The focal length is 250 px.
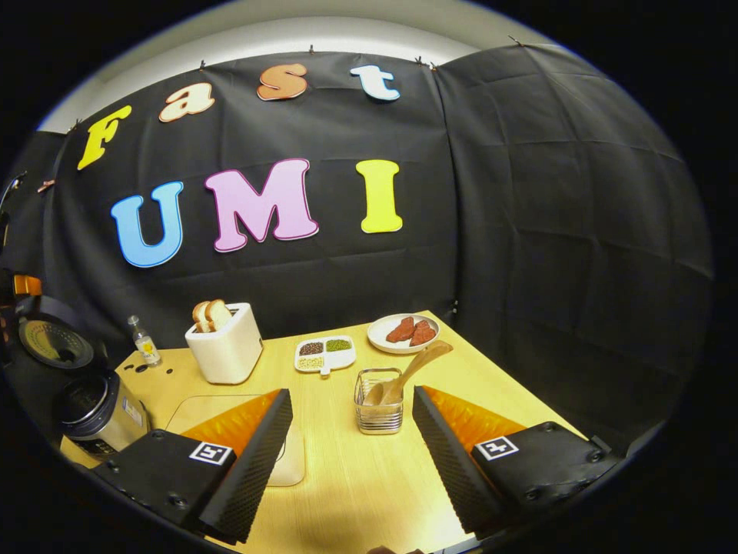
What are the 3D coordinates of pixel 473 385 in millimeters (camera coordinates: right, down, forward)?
(216, 246, 422)

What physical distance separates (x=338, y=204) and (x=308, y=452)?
79.1 cm

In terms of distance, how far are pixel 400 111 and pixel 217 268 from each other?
39.96 inches

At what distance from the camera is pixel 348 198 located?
81.0 centimetres

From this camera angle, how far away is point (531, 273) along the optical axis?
2.534 feet

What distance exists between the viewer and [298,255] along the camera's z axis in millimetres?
787

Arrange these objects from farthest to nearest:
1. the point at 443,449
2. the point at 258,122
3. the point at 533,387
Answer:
the point at 533,387 > the point at 258,122 > the point at 443,449

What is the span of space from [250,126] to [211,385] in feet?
3.06

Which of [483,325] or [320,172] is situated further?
[483,325]

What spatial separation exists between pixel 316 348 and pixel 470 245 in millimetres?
763

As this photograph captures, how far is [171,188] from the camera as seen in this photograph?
575mm

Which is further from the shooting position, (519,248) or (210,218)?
(519,248)

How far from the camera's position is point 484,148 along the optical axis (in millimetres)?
812

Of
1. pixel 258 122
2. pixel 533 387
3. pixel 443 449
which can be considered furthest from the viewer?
pixel 533 387

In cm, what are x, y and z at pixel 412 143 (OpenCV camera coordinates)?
(18.9, -61.8, 86.2)

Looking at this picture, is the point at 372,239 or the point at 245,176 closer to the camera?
the point at 245,176

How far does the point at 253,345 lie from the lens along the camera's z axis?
1.973 feet

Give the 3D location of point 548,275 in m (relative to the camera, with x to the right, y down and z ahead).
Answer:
(0.648, -0.010, 0.713)

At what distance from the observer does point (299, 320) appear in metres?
0.82

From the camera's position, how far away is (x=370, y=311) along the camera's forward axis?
0.91 meters

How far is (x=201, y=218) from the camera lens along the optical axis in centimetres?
64.7

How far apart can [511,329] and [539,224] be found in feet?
1.56

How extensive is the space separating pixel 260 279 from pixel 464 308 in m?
0.85
